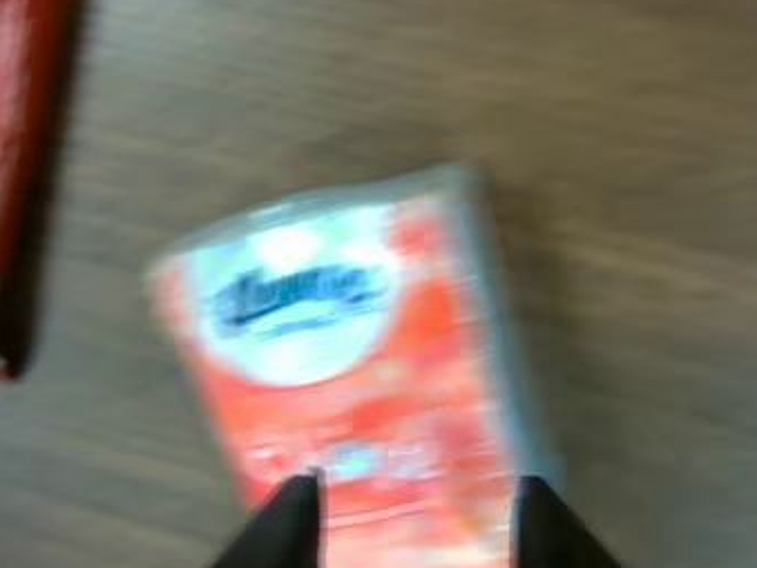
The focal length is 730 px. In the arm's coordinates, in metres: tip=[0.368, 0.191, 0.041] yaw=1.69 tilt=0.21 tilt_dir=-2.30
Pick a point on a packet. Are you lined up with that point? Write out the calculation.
Packet: at (347, 370)
Where the gripper would land: (440, 406)
Offset right in the picture: about -0.015 m
Offset up in the picture: about 0.006 m
Picture right, in the arm's axes = (cos(yaw), sin(yaw)) = (cos(1.69), sin(1.69)) = (-0.119, 0.993)
Picture up, in the arm's axes = (-sin(yaw), cos(yaw)) = (-0.993, -0.119)
Move = offset right * picture right + offset up * picture up = -0.015 * (-0.119, 0.993) + 0.006 * (-0.993, -0.119) = (-0.004, -0.016) m
New position = tip + move = (0.368, 0.191) + (-0.004, -0.016) = (0.364, 0.175) m
Distance to move = sqrt((-0.004)^2 + (-0.016)^2) = 0.016 m
Lined up (within 0.02 m)? 0.016 < 0.02, so yes
